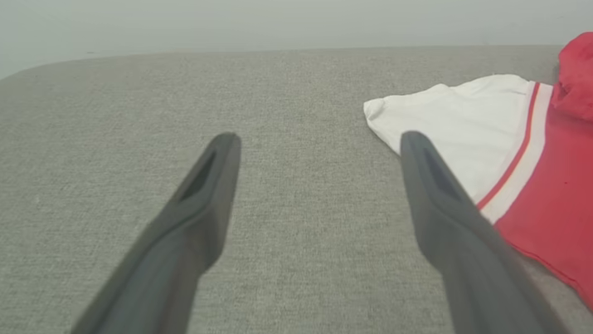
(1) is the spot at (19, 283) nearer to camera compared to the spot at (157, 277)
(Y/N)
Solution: N.
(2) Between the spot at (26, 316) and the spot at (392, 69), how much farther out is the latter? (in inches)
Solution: 7
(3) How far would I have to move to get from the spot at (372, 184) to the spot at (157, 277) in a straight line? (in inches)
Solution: 8
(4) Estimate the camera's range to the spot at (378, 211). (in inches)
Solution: 10
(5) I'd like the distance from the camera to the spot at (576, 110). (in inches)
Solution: 10
